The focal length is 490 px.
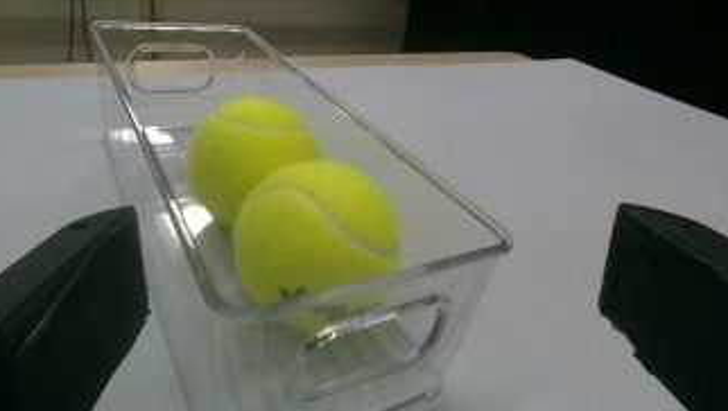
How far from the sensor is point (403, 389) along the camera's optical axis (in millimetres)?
185

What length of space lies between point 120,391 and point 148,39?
0.224 meters

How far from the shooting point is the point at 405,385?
18.4 cm

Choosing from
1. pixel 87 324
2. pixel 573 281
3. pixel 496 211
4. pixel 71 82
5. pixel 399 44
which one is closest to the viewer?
pixel 87 324

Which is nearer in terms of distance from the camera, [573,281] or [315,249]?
[315,249]

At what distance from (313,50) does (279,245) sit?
172.7 centimetres

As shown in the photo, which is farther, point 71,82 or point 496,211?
point 71,82

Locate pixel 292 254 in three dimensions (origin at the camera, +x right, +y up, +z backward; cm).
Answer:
(-2.6, -1.7, -17.3)

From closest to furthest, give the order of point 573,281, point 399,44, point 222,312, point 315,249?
point 222,312, point 315,249, point 573,281, point 399,44

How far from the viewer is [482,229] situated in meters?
0.170

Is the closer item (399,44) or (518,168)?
(518,168)

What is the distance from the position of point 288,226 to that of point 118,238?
0.096 m

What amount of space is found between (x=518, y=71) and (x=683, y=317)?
59.3 cm

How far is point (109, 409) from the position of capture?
164 millimetres

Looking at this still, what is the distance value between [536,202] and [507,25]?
121.2cm

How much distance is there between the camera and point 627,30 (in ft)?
3.625

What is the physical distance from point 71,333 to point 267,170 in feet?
0.498

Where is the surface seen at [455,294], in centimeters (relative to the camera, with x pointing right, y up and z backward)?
(2.8, -2.8, -15.6)

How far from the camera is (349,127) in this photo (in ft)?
0.758

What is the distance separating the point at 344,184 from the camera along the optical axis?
0.186 m

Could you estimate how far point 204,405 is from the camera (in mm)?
144

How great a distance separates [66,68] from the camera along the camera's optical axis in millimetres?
455

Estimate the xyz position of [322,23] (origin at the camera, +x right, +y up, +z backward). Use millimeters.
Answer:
(-155, 660, -1756)
